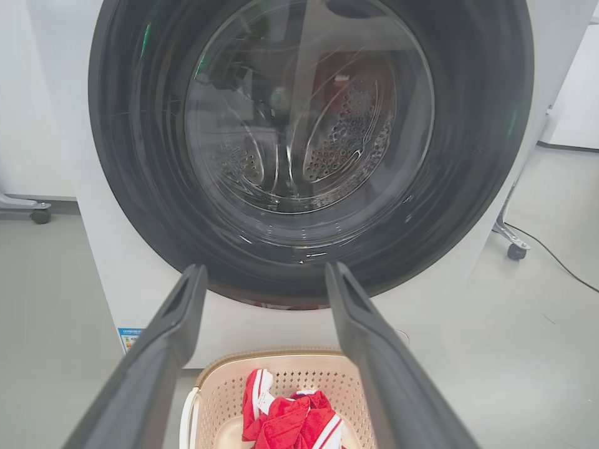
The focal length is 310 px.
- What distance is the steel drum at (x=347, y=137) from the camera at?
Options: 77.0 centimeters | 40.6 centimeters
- 40.6 centimeters
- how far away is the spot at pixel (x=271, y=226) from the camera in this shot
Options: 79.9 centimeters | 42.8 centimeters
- 42.8 centimeters
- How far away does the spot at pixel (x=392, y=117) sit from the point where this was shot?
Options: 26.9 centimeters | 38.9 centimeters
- 38.9 centimeters
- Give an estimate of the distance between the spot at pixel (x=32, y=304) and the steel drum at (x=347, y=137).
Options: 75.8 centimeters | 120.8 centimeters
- 75.8 centimeters
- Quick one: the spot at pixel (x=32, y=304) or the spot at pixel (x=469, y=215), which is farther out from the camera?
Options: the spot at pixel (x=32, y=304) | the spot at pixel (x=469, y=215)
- the spot at pixel (x=32, y=304)
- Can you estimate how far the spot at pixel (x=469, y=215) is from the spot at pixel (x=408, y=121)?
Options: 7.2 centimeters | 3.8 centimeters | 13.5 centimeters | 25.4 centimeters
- 13.5 centimeters
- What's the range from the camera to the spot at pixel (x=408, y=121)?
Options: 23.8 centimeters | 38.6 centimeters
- 38.6 centimeters
